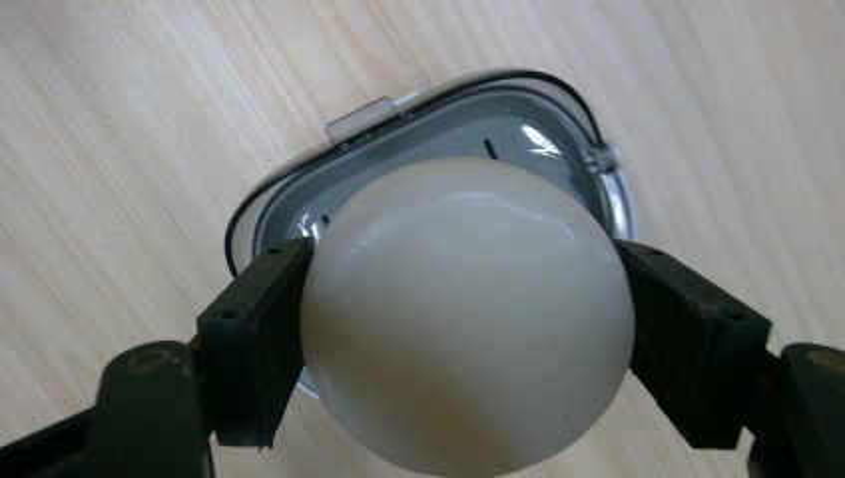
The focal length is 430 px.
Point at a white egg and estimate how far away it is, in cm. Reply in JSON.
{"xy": [467, 309], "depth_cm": 7.7}
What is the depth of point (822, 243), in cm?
18.6
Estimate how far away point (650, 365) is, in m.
0.082
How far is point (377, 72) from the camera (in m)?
0.175
